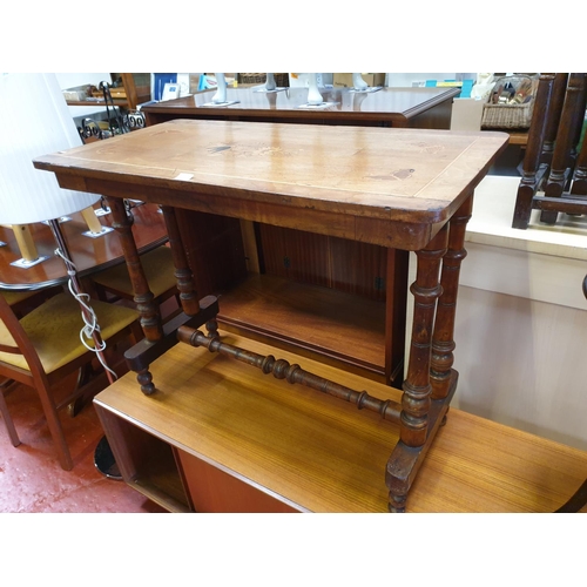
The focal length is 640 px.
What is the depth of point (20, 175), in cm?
153.1
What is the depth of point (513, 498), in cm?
131.4
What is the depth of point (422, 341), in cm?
119.5
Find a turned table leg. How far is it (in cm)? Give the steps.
Pixel: (416, 375)
Edges: (399, 511), (446, 224)
Span in the image = sqrt((446 - 399)^2 + (511 - 224)^2) = 291 px
Real span ≈ 55.9 cm
Distance from the camera = focal length * real span / span in the image = 640 * 55.9 / 291 = 122.9 cm
